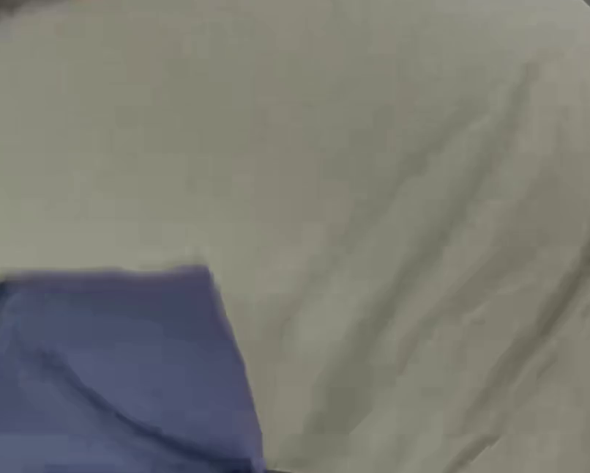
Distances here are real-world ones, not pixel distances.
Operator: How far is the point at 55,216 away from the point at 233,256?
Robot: 126 millimeters.
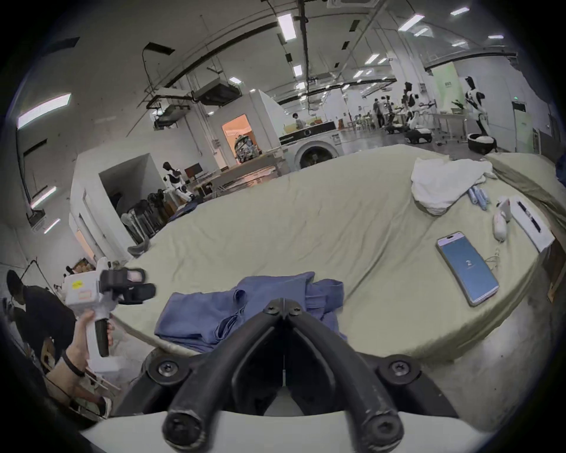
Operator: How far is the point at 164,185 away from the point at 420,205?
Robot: 5833 millimeters.
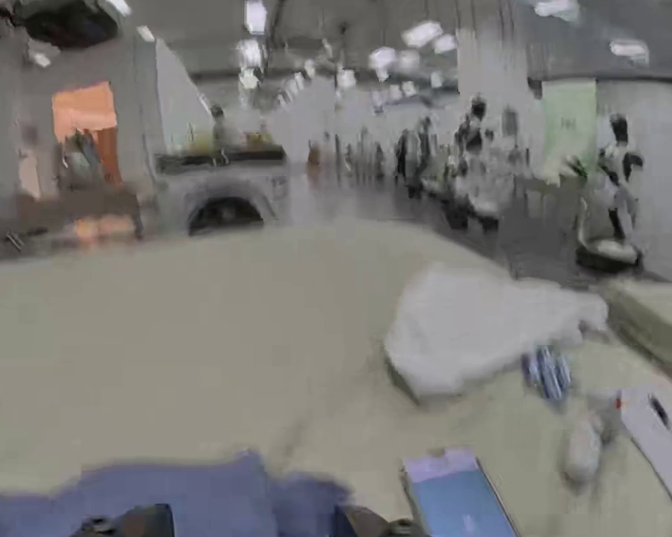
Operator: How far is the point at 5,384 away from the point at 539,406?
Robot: 658 millimeters.
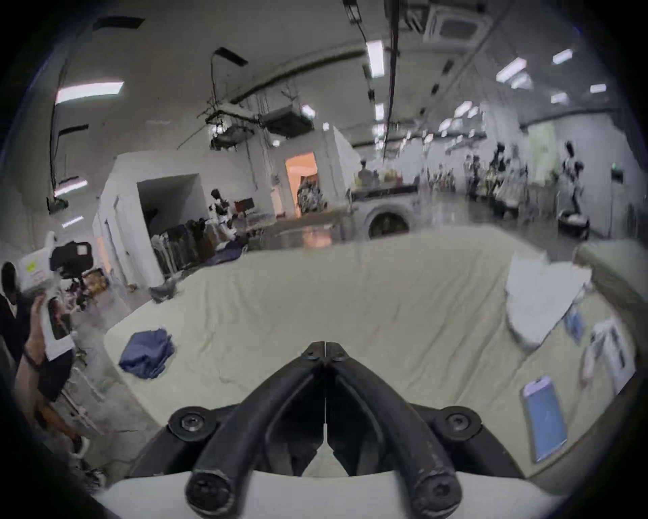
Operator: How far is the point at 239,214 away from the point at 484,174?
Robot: 7941 millimeters.
